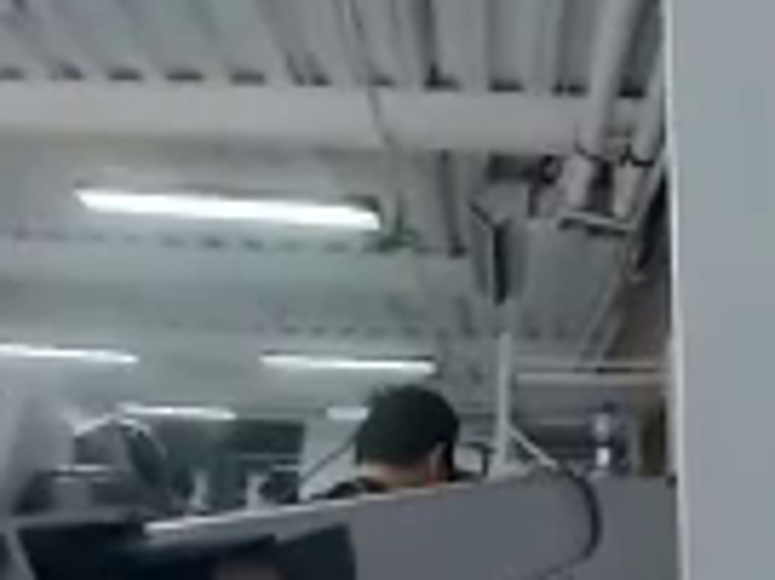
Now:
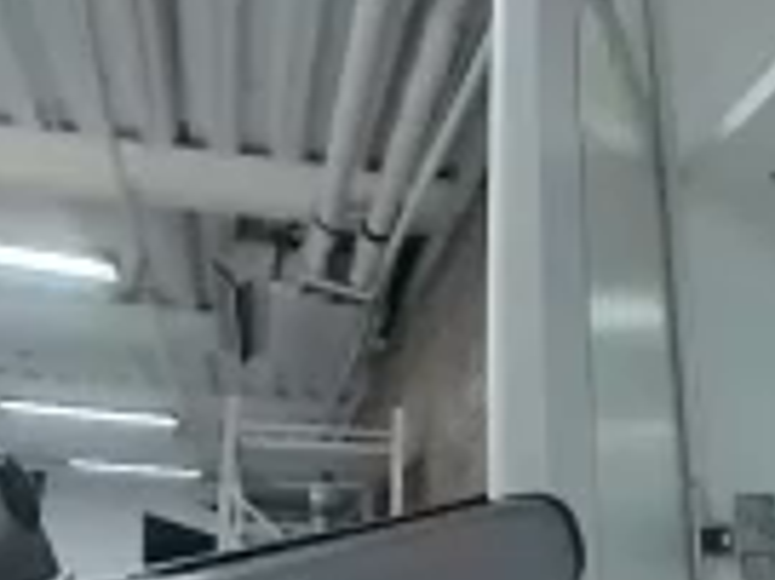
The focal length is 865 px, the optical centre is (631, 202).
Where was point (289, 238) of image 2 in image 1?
[544, 174]
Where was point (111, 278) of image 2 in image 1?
[372, 227]
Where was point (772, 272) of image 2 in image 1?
out of view
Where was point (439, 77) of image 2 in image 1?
out of view
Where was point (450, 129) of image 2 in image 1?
hidden
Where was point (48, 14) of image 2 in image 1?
out of view
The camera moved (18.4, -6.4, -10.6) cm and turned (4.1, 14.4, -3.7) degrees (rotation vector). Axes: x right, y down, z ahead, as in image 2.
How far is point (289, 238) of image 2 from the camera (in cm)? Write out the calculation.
Match in image 1: (544, 174)
Lens distortion: too large to triangulate
Depth ≈ 329.8 cm
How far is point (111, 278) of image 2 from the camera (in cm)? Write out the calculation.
Match in image 1: (372, 227)
Lens distortion: too large to triangulate
Depth ≈ 305.6 cm
